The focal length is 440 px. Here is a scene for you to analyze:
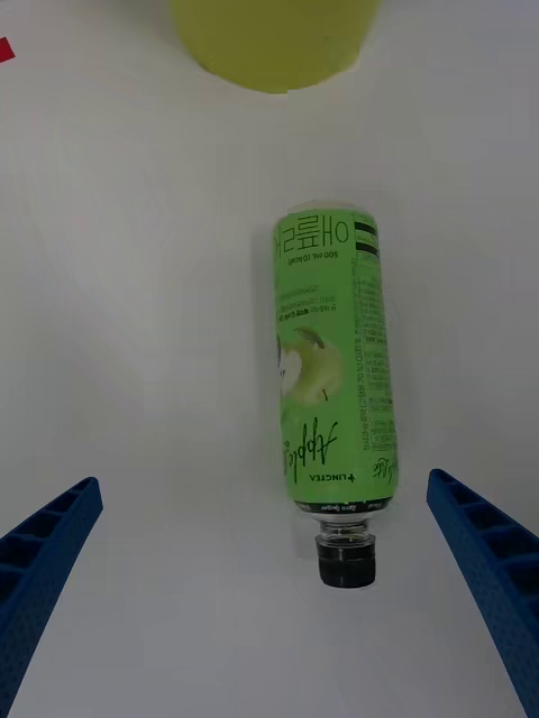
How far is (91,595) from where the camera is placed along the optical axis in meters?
0.261

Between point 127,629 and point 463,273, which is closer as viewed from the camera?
point 127,629

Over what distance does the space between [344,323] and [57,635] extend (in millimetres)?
245

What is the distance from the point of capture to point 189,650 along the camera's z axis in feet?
0.850

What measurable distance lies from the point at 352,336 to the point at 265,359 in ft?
0.250

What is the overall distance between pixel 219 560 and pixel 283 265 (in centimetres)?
18.1

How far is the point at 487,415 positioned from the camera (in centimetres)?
27.9

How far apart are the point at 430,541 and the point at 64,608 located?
224 mm

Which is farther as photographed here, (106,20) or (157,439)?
(106,20)

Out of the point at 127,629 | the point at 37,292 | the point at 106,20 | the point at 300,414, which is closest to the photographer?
the point at 300,414

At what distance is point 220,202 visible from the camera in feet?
1.011

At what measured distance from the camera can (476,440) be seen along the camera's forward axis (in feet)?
0.907

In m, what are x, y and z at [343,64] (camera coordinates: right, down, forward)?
(0.056, -0.221, 0.326)

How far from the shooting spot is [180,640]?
26.0 cm

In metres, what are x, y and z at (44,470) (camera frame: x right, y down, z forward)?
(-0.138, 0.068, 0.271)

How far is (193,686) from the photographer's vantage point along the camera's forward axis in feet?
0.839

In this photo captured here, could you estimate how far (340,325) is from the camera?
0.752 ft

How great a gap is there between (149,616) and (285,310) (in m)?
0.198

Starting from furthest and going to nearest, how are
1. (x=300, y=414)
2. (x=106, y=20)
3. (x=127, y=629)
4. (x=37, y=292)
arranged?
(x=106, y=20) → (x=37, y=292) → (x=127, y=629) → (x=300, y=414)

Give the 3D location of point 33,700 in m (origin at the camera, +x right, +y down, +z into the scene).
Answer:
(-0.134, 0.194, 0.251)

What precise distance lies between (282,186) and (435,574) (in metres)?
0.273

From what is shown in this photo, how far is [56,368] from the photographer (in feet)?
0.928
